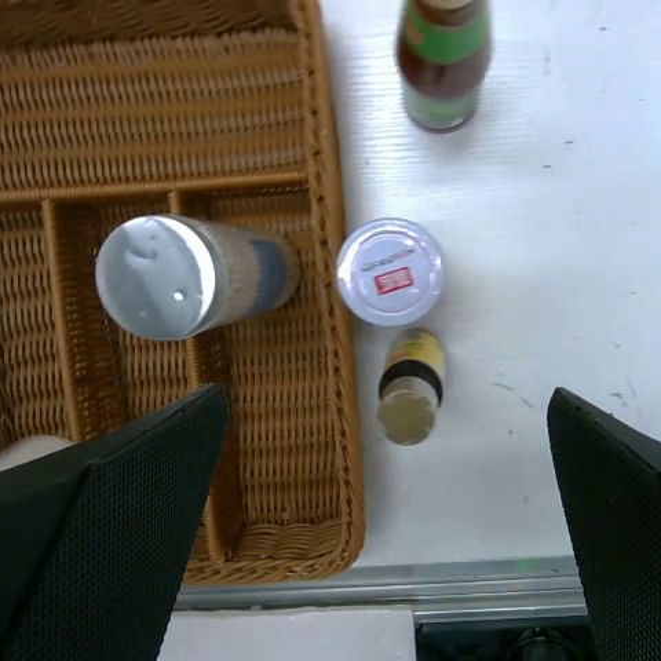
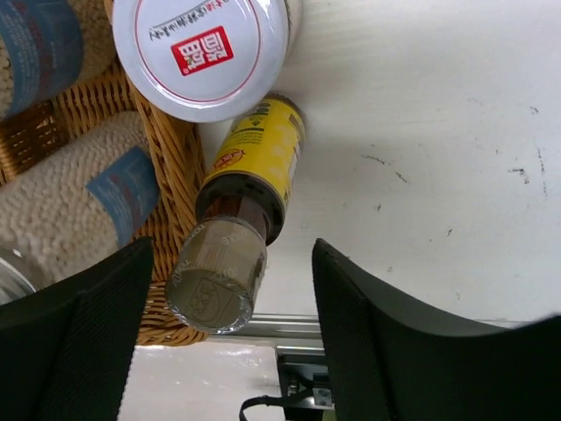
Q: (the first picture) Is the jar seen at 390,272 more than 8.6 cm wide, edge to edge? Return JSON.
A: {"result": false}
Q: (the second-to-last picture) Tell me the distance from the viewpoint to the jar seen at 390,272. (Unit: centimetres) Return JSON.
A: {"result_cm": 30.2}
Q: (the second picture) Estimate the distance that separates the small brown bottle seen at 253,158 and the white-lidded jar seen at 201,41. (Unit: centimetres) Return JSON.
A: {"result_cm": 5.1}
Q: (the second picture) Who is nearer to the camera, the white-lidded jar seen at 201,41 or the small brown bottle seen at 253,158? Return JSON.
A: {"result": "white-lidded jar"}
